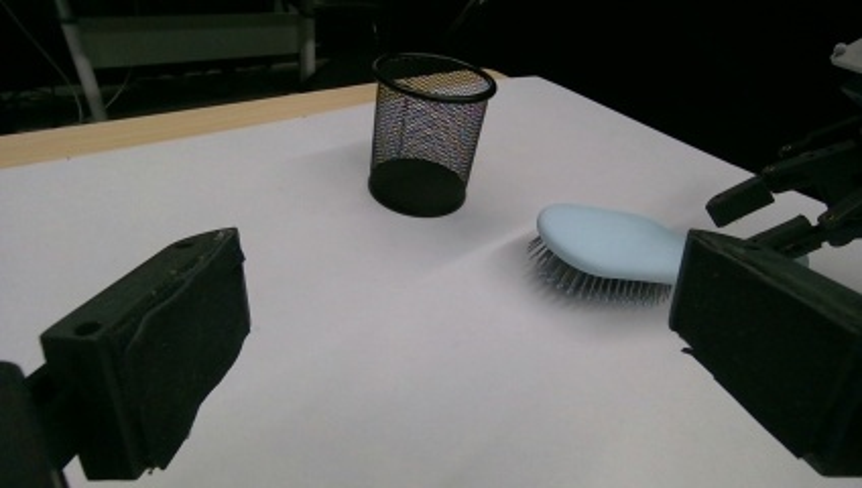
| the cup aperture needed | 75 mm |
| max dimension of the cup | 128 mm |
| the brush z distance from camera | 277 mm |
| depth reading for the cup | 312 mm |
